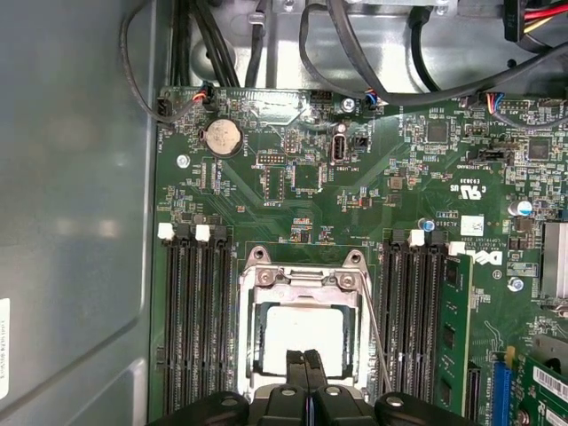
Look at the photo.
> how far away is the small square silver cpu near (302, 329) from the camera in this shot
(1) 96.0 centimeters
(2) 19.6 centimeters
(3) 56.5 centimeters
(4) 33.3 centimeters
(2)
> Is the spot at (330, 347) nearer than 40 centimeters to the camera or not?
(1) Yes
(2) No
(1)
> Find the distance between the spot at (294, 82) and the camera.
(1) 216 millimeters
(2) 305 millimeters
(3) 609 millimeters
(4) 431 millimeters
(1)
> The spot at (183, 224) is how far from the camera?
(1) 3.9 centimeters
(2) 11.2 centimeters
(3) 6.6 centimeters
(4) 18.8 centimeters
(4)
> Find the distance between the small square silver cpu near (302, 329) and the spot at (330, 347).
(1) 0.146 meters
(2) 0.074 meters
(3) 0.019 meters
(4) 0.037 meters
(3)
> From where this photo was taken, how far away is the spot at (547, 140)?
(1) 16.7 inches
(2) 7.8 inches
(2)
